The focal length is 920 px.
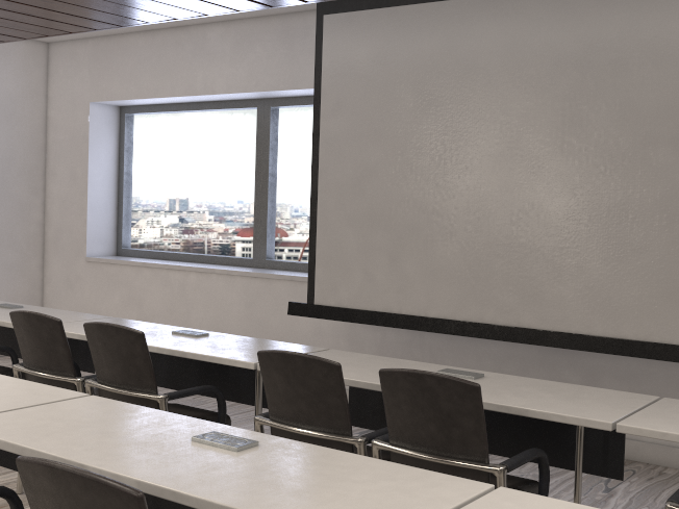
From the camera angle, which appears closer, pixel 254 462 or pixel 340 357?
pixel 254 462

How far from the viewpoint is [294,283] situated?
23.2ft

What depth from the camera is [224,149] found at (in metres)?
7.98

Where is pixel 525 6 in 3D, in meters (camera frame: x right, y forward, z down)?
(1.06, 5.32, -1.41)

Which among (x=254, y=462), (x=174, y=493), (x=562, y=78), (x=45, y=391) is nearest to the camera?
(x=174, y=493)

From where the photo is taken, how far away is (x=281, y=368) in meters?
3.41

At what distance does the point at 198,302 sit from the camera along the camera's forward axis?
7627 mm

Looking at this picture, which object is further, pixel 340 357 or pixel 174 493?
pixel 340 357

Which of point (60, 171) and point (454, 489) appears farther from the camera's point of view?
point (60, 171)

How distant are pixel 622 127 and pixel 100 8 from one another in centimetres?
285

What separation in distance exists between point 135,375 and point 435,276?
231 cm

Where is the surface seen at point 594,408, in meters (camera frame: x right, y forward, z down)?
(0.90, 3.34, 0.55)

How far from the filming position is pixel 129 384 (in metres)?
3.97

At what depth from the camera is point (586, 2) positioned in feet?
16.8

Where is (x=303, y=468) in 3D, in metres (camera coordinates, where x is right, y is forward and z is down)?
(-0.10, 2.43, 0.56)

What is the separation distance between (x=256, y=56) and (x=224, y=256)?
1774mm

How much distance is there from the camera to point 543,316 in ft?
17.4

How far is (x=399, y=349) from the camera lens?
6.57 m

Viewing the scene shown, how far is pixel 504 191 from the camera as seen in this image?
542cm

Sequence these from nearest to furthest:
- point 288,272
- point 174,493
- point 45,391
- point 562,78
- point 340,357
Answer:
point 174,493 < point 45,391 < point 340,357 < point 562,78 < point 288,272

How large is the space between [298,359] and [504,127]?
102 inches

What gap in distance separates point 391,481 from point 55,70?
720cm

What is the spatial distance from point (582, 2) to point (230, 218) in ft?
12.4
